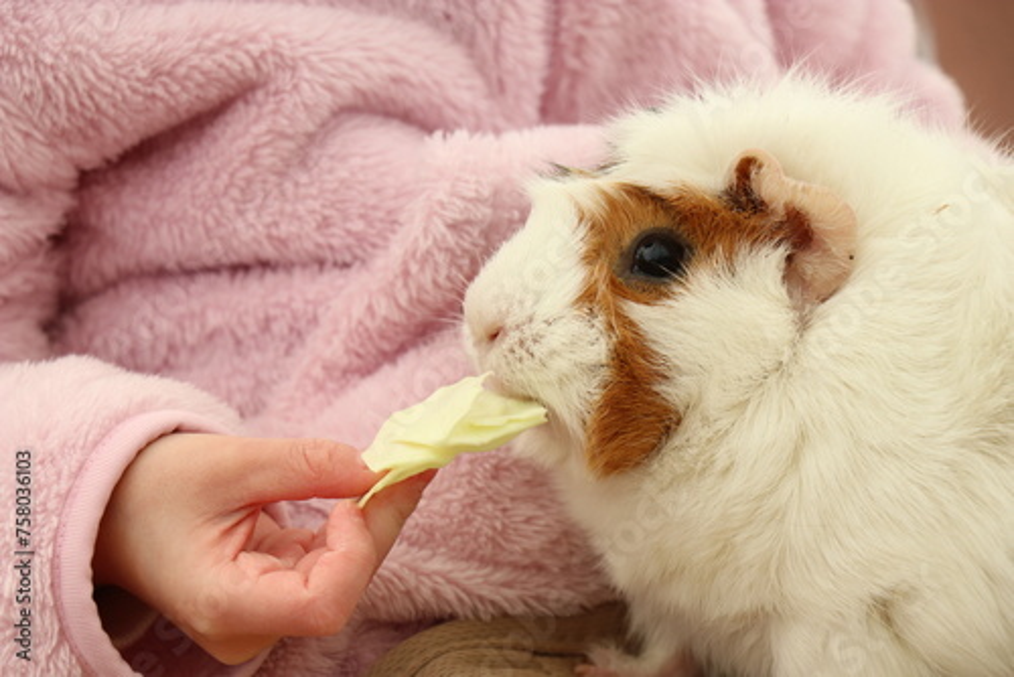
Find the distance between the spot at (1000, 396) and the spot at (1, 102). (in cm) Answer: Close to 34.4 cm.
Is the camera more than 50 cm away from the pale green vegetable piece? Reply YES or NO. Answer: NO.
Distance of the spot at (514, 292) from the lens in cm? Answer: 35.9 cm.
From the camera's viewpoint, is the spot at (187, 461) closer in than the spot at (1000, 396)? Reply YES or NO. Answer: NO.
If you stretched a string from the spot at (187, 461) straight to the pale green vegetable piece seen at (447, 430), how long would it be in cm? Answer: Straight line: 8.5 cm.
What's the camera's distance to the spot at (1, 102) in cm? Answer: Maybe 48.2 cm.
